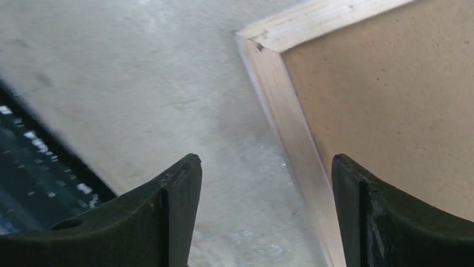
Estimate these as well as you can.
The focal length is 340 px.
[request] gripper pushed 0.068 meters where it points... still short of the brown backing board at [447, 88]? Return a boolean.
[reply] False
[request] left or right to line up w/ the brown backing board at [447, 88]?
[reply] Right.
